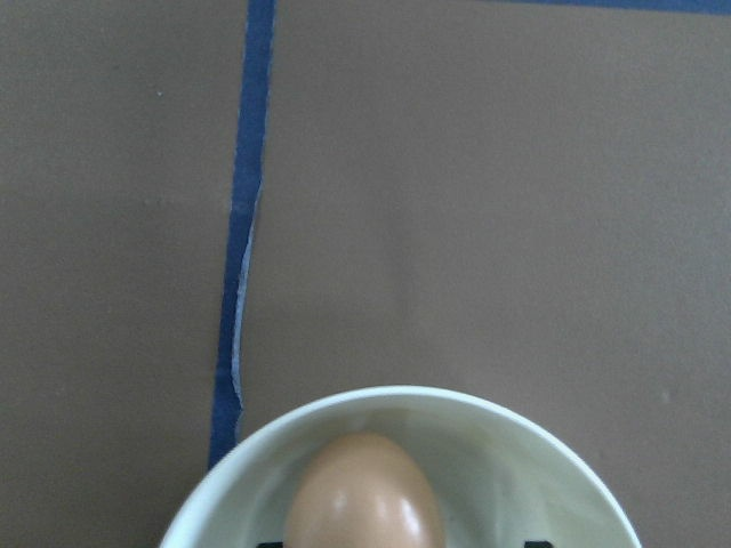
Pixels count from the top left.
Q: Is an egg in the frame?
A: yes
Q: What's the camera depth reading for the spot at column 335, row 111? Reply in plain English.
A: Roughly 18.4 centimeters from the viewpoint.
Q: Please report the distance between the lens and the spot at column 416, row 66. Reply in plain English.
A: I'd say 18.6 centimeters.
